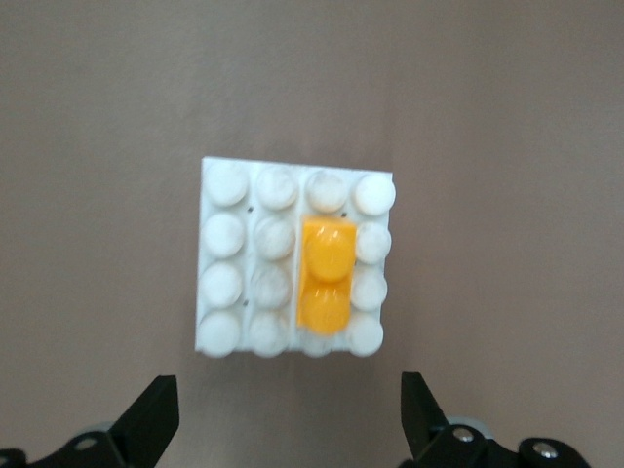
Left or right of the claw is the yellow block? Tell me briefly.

Looks like right.

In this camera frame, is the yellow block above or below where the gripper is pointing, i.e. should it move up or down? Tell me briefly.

I'd say up.

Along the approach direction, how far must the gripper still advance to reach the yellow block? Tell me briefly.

Looks like 0.046 metres.

